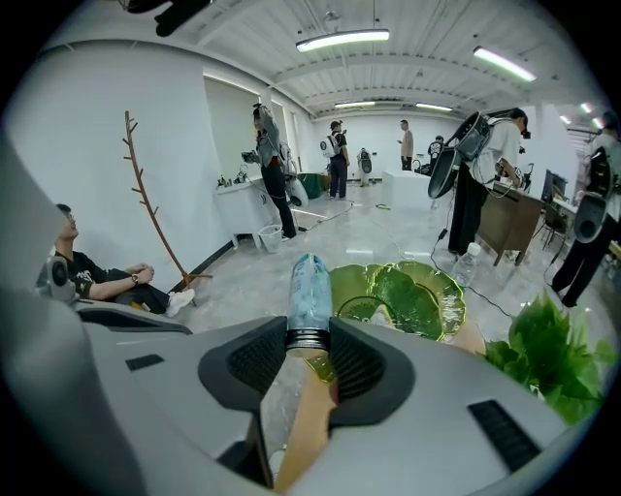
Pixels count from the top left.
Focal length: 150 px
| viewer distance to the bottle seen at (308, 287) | 0.12 m |
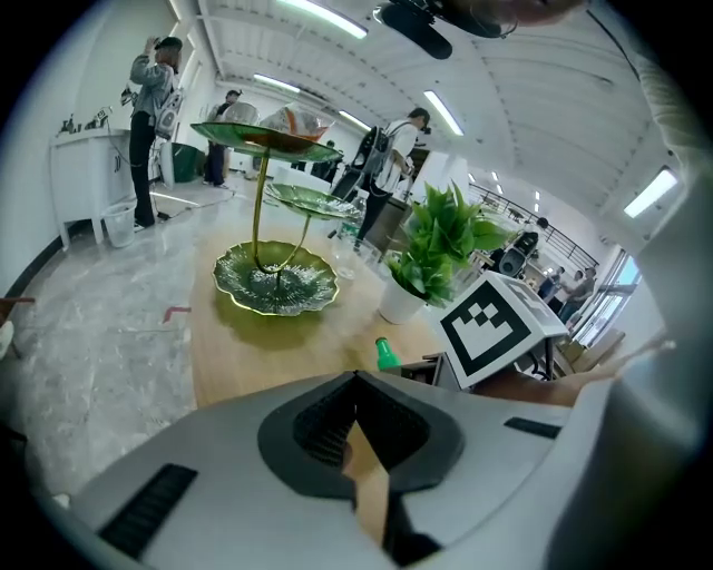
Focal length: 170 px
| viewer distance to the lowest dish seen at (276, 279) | 0.33 m |
